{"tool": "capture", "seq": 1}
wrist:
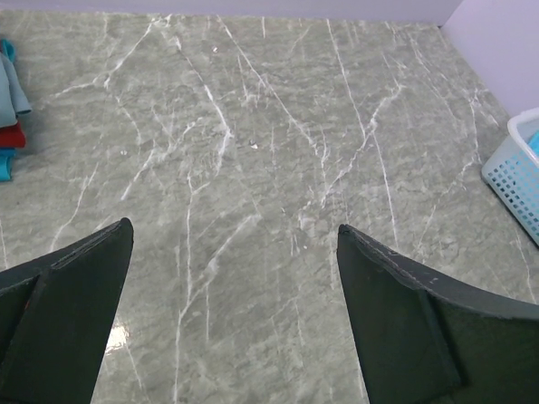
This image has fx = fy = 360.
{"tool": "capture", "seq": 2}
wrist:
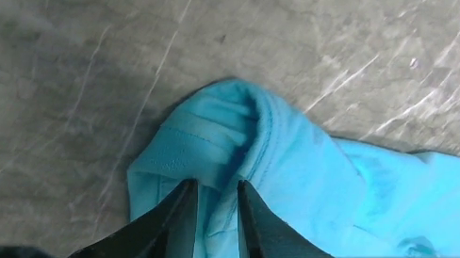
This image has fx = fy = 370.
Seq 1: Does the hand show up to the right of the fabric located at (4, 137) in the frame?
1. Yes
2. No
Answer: 1.
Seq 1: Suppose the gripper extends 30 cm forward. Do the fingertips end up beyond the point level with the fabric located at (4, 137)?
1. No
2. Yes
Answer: 2.
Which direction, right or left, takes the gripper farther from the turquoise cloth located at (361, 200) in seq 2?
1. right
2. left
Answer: 2.
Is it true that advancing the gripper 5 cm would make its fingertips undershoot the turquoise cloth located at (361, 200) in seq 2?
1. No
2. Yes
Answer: 1.
